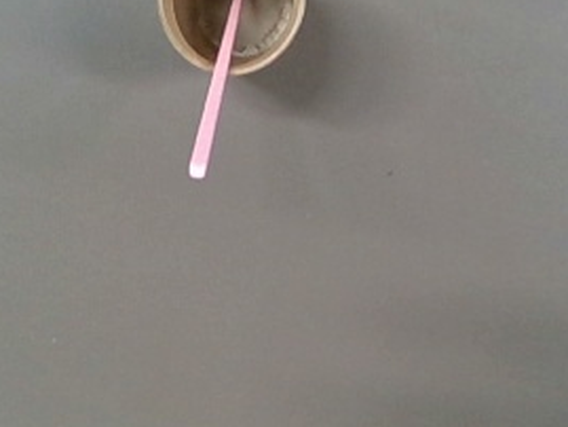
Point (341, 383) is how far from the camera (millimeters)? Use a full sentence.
Point (341, 383) has a depth from the camera of 611 mm.
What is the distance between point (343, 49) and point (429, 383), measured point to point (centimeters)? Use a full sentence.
Measured point to point, point (343, 49) and point (429, 383) are 25.4 cm apart.
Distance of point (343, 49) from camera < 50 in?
Yes.
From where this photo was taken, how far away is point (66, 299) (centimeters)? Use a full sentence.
The depth of point (66, 299) is 60.2 cm.
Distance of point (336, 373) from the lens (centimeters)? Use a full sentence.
The distance from the camera to point (336, 373) is 61.0 cm.
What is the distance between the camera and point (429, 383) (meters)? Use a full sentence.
The camera sees point (429, 383) at a depth of 0.610 m.
